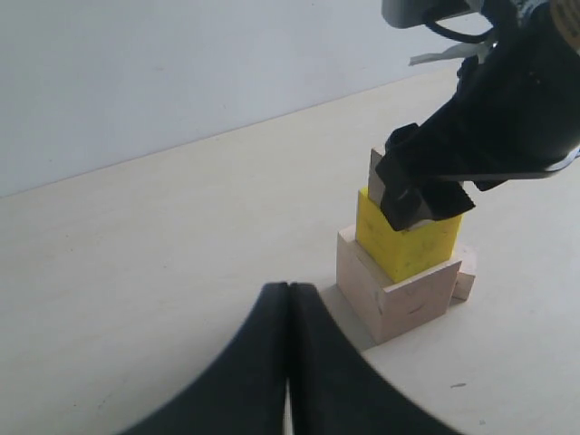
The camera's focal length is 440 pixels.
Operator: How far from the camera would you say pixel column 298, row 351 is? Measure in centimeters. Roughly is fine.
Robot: 9 centimeters
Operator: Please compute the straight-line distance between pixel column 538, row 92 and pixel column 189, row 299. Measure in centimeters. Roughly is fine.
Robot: 37 centimeters
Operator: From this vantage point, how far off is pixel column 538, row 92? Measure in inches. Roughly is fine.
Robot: 9 inches
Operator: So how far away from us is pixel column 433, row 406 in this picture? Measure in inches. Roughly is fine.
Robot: 15 inches
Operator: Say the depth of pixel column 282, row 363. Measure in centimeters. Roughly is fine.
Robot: 8 centimeters
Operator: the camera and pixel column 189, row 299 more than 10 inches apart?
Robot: yes
